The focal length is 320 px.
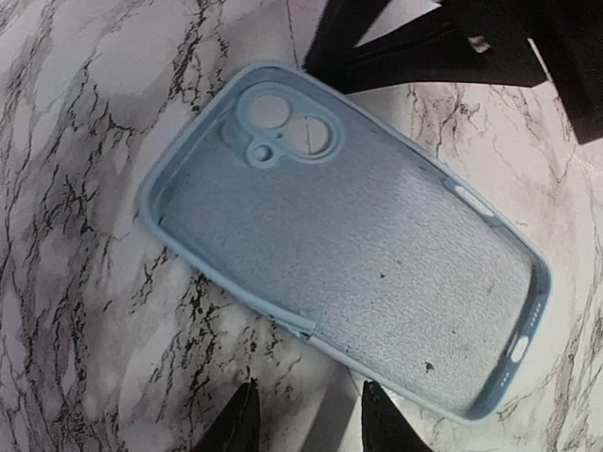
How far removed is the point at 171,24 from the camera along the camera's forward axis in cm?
11.4

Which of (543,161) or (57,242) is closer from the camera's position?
(57,242)

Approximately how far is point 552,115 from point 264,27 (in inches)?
6.38

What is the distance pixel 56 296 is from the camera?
3.58 inches

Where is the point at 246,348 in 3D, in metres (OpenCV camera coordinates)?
(-0.020, 0.038, 0.099)

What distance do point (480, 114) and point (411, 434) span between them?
0.439 ft

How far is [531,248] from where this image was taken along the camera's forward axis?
4.68 inches

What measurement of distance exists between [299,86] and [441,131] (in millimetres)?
62

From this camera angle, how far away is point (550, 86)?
0.14m

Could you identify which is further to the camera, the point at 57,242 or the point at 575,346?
the point at 575,346

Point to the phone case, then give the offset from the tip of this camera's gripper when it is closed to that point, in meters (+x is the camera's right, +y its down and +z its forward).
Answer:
(349, 235), offset (0.013, -0.052, 0.012)

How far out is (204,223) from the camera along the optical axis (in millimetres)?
103

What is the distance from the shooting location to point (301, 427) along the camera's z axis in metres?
0.10

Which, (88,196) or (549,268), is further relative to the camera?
(549,268)

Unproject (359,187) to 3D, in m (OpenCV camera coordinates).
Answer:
(0.018, -0.015, 0.107)

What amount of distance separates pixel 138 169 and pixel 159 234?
2.6 cm

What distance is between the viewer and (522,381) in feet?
0.36

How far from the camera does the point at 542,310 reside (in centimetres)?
11.6
